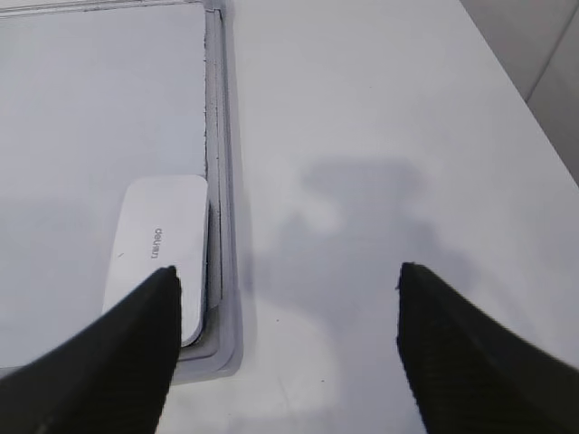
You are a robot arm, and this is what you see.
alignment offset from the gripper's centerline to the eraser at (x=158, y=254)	left: 83 mm; down: 83 mm
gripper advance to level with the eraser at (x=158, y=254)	159 mm
